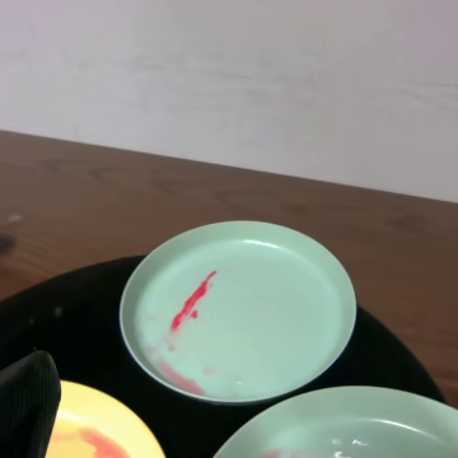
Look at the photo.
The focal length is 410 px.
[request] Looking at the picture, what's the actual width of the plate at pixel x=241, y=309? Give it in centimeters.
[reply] About 18.3 centimeters.
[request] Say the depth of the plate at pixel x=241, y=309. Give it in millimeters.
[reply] About 343 millimeters.
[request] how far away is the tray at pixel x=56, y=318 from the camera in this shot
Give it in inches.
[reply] About 13.3 inches.
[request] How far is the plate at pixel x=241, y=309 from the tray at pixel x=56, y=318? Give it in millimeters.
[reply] About 152 millimeters.
